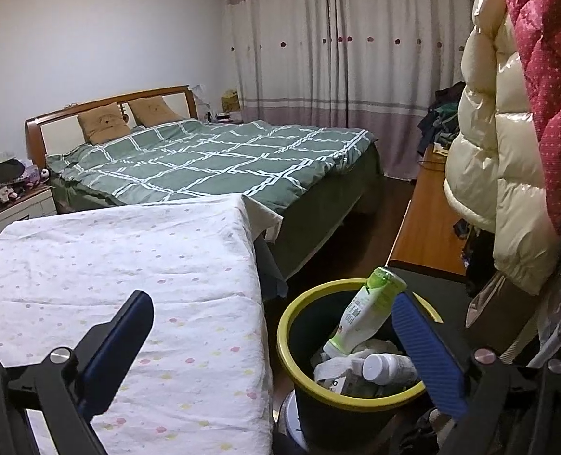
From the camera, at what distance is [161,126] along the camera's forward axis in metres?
2.465

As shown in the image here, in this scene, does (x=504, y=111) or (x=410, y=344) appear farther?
(x=504, y=111)

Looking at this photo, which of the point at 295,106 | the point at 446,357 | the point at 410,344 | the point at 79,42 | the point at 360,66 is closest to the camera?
the point at 446,357

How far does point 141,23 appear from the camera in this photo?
7.561 feet

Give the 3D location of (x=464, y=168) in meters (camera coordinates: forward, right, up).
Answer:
(0.389, 0.287, 0.088)

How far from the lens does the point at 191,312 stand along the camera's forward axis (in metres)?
0.344

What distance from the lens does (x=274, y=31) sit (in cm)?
291.5

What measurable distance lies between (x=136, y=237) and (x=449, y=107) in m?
2.260

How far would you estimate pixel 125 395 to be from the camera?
229 mm

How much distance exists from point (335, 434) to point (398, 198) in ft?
8.097

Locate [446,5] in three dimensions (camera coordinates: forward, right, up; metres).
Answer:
(1.928, 1.661, 2.136)

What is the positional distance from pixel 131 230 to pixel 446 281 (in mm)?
736

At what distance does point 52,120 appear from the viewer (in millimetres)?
1834

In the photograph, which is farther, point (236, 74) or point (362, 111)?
point (236, 74)

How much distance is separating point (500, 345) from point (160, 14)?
3.688 metres

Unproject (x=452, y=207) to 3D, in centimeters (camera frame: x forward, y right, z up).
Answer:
(44.8, 29.8, 3.2)

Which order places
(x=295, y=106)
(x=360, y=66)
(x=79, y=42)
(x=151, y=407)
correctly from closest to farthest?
(x=151, y=407) → (x=79, y=42) → (x=360, y=66) → (x=295, y=106)

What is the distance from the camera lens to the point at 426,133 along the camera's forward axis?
2058mm

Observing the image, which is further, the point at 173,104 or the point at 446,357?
the point at 173,104

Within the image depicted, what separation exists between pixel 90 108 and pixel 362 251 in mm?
2587

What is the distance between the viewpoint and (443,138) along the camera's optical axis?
1.821m

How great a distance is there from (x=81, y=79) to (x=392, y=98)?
119.60 inches

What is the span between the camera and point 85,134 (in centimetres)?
207.5
